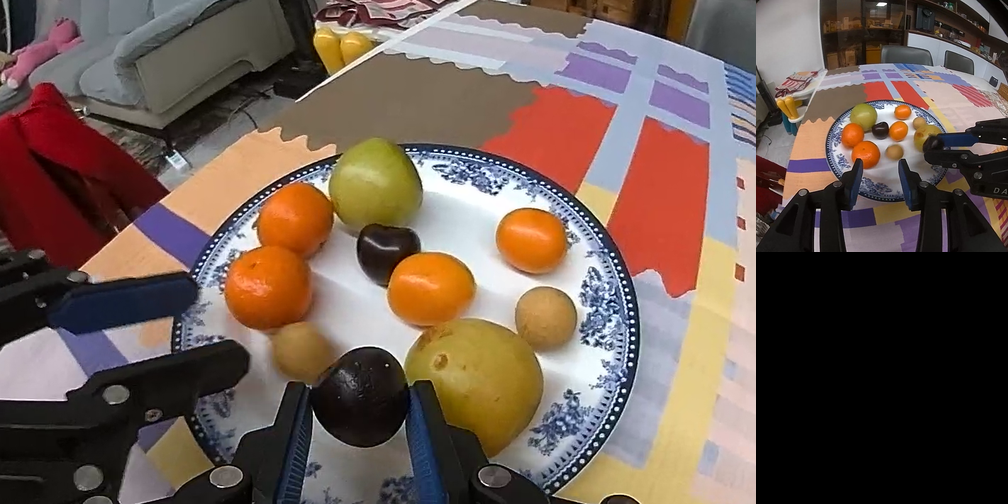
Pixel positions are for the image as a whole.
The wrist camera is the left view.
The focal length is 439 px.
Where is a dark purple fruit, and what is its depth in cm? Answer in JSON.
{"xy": [363, 395], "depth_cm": 10.7}
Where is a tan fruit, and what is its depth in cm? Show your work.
Location: (303, 353)
Endpoints: (278, 372), (320, 330)
Size in the image = sqrt((320 - 278)^2 + (372 - 330)^2) = 59 px
Real size: about 2.4 cm
Depth = focal length * real size / size in the image = 439 * 2.4 / 59 = 17.9 cm
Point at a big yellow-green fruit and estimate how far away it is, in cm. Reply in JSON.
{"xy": [476, 381], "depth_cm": 12.7}
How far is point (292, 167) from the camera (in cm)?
28.7
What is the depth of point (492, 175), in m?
0.239
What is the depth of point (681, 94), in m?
0.306
